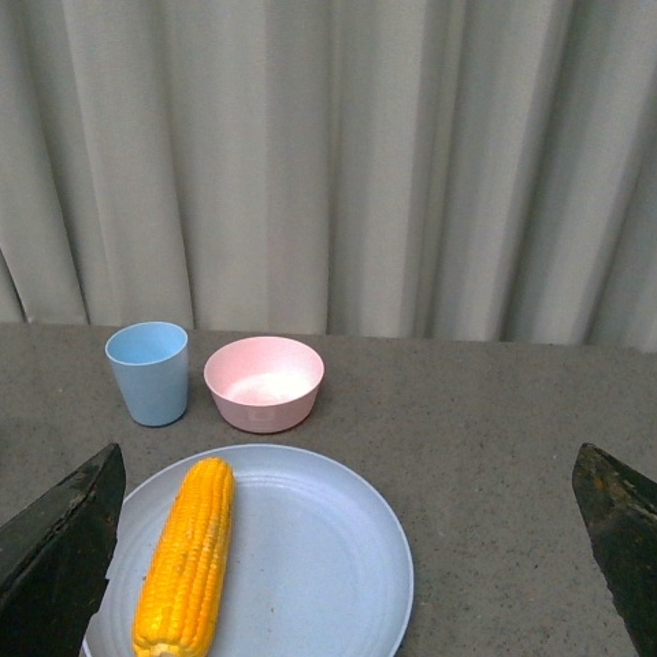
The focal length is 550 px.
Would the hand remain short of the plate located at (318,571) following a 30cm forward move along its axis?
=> no
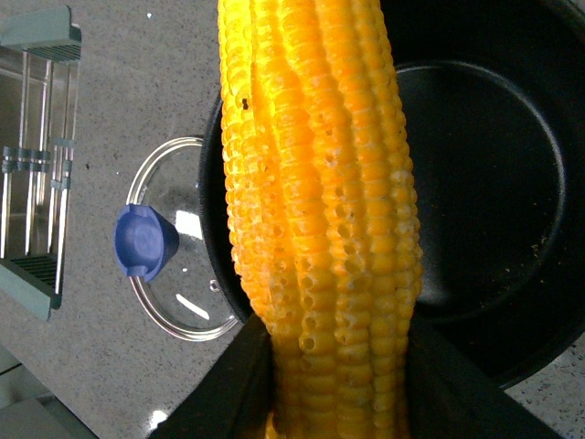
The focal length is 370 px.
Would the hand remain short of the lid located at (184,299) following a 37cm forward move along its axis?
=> no
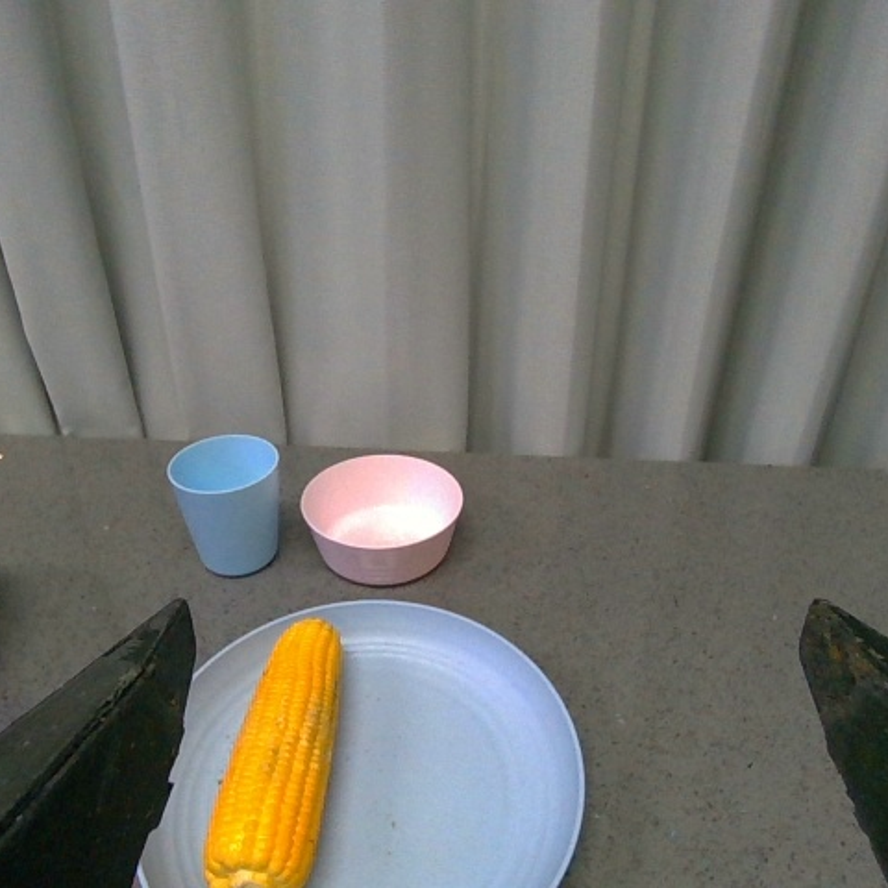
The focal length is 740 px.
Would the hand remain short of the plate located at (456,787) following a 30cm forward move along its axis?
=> no
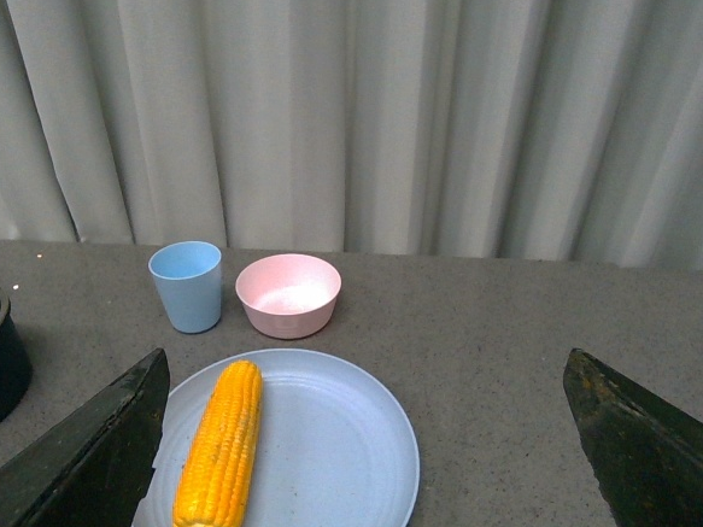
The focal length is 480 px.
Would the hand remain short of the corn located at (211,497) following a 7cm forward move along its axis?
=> yes
